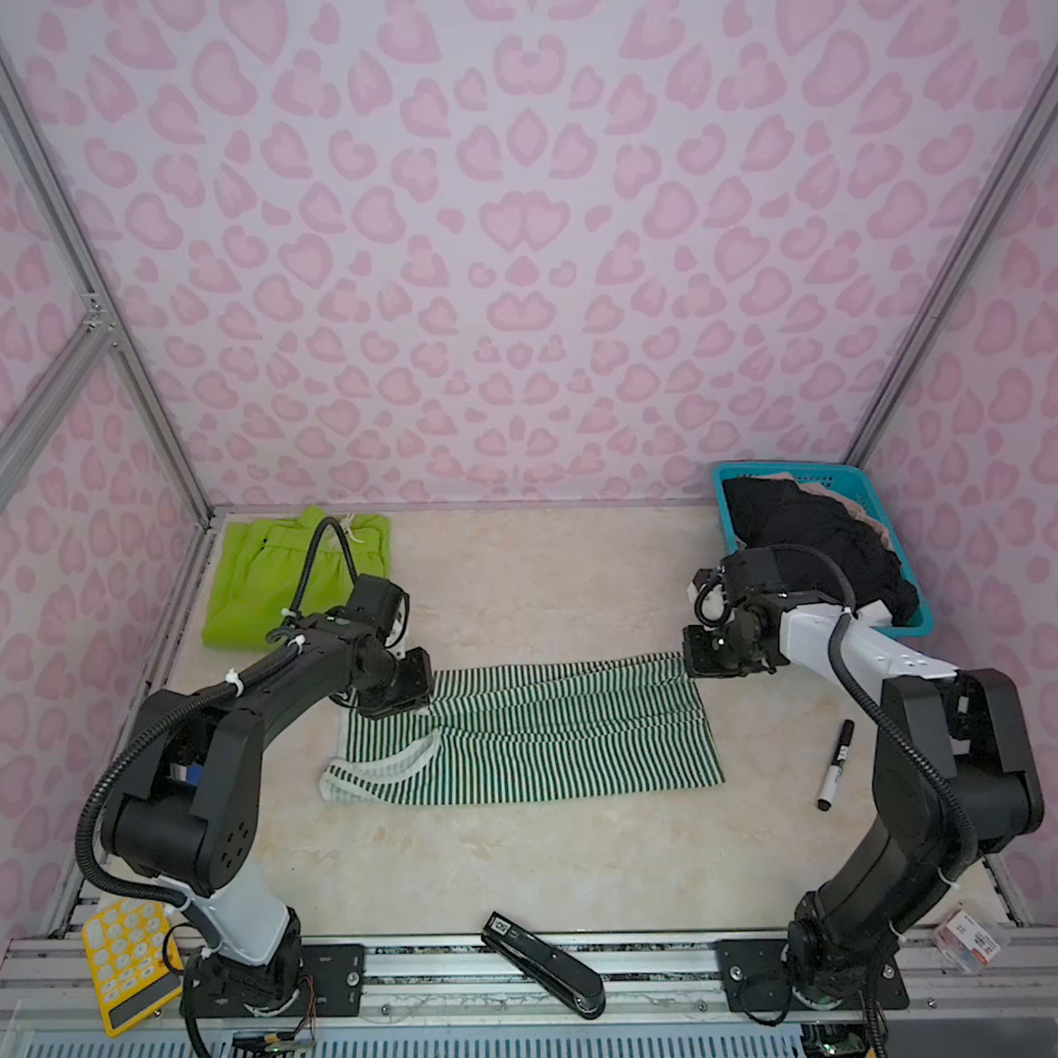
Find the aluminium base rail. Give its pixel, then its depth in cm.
(1039, 998), 73.5 cm
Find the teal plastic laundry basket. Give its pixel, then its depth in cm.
(853, 486), 113.2 cm
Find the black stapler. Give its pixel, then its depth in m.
(569, 981), 0.698 m
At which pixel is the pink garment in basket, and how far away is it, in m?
(815, 487), 1.147 m
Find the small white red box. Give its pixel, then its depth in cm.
(961, 942), 75.3 cm
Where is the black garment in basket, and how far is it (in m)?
(871, 576), 0.993 m
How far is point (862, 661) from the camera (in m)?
0.563
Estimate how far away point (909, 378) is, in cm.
102.6
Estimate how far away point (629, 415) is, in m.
1.120
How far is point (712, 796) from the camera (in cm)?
88.8
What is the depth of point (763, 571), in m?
0.782
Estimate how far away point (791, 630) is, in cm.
67.4
